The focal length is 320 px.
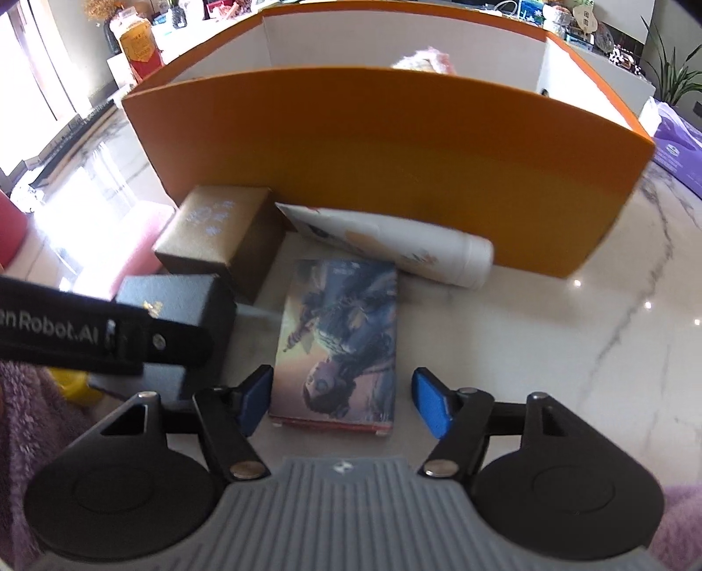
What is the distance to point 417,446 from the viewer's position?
14.6cm

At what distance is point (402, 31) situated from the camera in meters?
0.236

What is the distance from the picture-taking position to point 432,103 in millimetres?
116

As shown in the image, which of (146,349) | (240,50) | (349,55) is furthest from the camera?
(349,55)

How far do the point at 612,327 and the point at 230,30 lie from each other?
1.256ft

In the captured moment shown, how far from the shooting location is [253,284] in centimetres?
18.3

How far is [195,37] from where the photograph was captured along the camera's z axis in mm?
1318

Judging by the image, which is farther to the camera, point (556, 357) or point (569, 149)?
point (556, 357)

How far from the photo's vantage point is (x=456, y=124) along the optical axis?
0.399 feet

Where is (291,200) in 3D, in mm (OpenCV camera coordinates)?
(-33, -56, 185)

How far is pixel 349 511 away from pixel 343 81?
143 mm

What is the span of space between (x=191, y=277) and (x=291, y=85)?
0.338 feet

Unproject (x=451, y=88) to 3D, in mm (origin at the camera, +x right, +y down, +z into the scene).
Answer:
(42, -83, 108)

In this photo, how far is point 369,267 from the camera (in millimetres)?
167

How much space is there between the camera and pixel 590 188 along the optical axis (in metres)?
0.123

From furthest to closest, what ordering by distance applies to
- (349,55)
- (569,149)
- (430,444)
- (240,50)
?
(349,55) → (240,50) → (430,444) → (569,149)

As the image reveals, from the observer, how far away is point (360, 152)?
146mm

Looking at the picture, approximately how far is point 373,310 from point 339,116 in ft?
0.290

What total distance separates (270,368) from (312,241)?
103mm

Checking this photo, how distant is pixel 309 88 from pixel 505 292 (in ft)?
0.513

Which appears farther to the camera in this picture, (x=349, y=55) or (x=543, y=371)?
(x=349, y=55)

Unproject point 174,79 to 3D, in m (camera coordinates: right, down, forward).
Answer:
(-0.123, -0.154, 0.173)

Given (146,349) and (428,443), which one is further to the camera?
(428,443)
